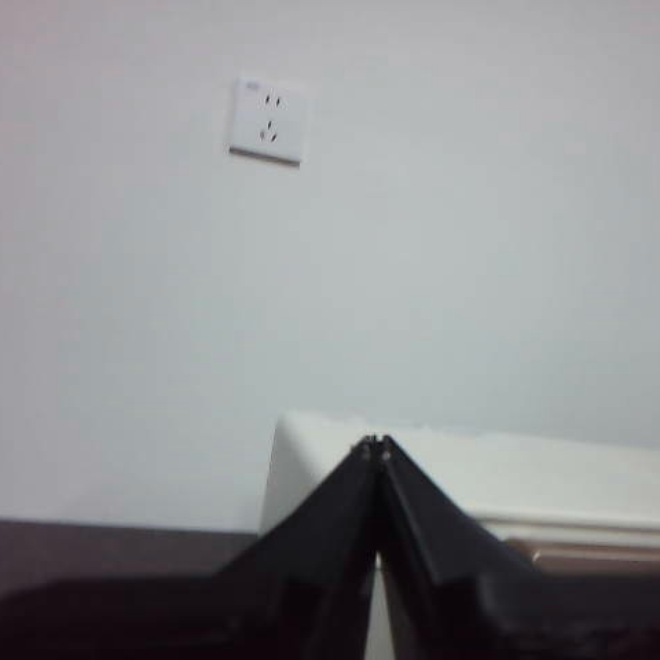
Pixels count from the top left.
Input: How far apart are the jaw tips and the beige bar handle at (550, 556) in inches?
Output: 7
